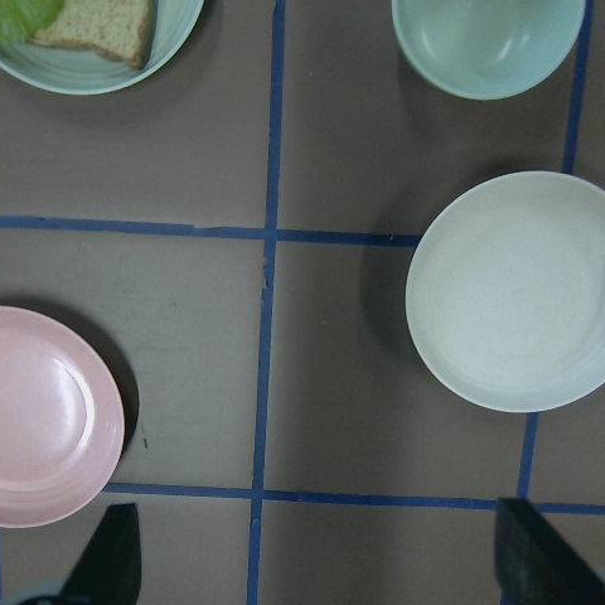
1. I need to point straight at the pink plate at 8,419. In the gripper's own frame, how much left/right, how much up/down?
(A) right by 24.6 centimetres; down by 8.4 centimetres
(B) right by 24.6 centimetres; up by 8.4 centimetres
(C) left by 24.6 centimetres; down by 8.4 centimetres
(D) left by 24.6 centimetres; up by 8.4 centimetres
C
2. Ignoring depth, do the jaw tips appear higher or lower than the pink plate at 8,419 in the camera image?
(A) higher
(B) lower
B
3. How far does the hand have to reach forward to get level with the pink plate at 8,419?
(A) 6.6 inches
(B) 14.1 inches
B
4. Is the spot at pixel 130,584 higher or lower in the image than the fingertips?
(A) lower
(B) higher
A
